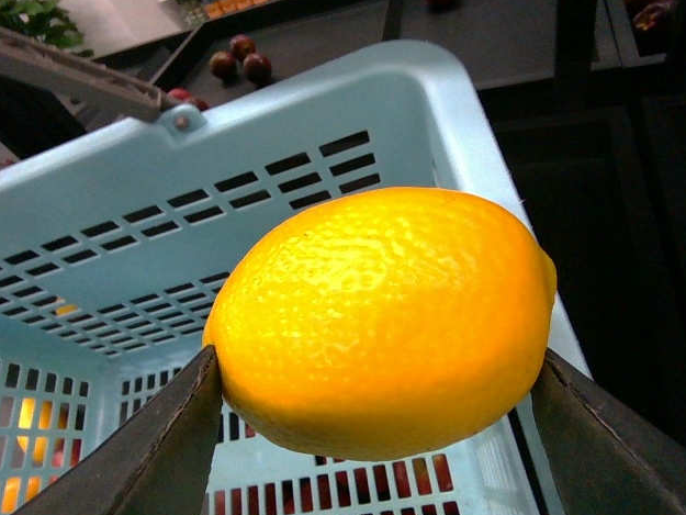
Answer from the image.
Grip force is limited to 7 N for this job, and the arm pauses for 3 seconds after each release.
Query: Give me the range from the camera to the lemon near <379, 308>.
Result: The distance from the camera to the lemon near <379, 308> is 3.1 inches.
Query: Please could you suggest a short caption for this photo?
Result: Gripper holding a yellow fruit over a basket
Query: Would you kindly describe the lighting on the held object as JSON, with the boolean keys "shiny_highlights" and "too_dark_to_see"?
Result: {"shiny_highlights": true, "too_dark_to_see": false}
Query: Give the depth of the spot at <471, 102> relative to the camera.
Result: The range from the camera to the spot at <471, 102> is 6.9 inches.
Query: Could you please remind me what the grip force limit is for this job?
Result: The grip force limit is 7 N.
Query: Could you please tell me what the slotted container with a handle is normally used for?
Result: Carrying shopping or other items
